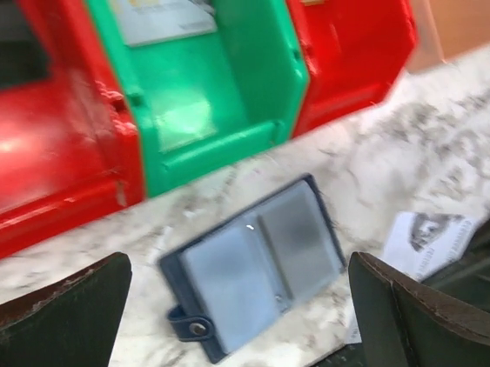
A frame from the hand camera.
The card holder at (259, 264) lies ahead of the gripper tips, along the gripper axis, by 9 centimeters.
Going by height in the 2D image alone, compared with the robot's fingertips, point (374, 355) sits lower.
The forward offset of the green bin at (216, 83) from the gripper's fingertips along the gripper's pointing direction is 19 centimeters.
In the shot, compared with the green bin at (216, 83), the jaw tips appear lower.
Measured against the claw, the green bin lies left.
